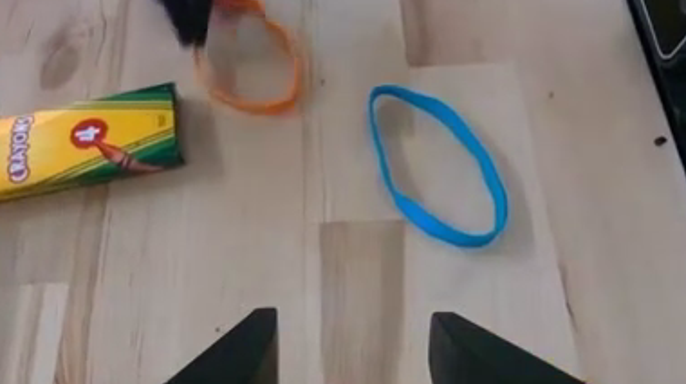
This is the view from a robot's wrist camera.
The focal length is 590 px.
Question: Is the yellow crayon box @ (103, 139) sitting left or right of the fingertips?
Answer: left

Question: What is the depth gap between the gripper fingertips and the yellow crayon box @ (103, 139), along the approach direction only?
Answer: 133mm

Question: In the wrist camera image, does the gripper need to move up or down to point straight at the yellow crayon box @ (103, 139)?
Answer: up

